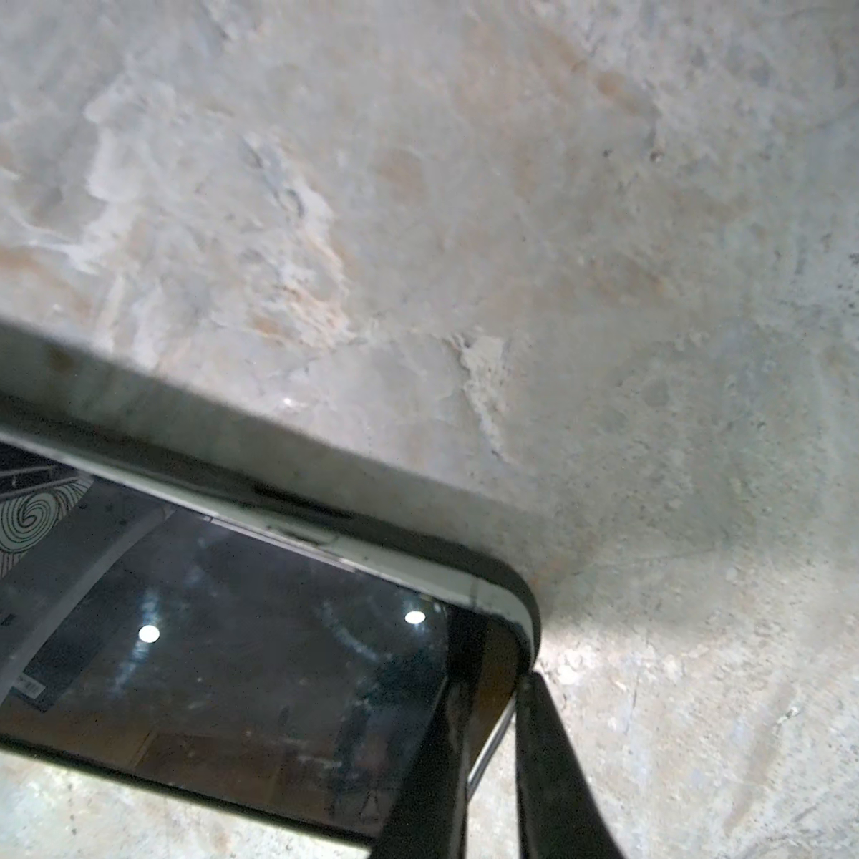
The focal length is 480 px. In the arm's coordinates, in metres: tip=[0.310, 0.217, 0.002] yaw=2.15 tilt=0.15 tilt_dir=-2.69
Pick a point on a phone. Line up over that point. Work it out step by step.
Phone: at (56, 592)
Spot straight below the gripper: (482, 674)
Error right in the picture ≈ -0.090 m
Error up in the picture ≈ 0.014 m
Picture right, in the arm's axes = (cos(yaw), sin(yaw)) = (cos(2.15), sin(2.15)) = (-0.547, 0.837)
Picture up, in the arm's axes = (-sin(yaw), cos(yaw)) = (-0.837, -0.547)
Move = error right × picture right + error up × picture up = -0.090 × (-0.547, 0.837) + 0.014 × (-0.837, -0.547) = (0.038, -0.083) m
New position = tip + move = (0.310, 0.217) + (0.038, -0.083) = (0.348, 0.134) m
Length of the move = √(0.038² + (-0.083)²) = 0.091 m
Lined up to begin with (within 0.02 m)? 0.091 ≥ 0.02, so no
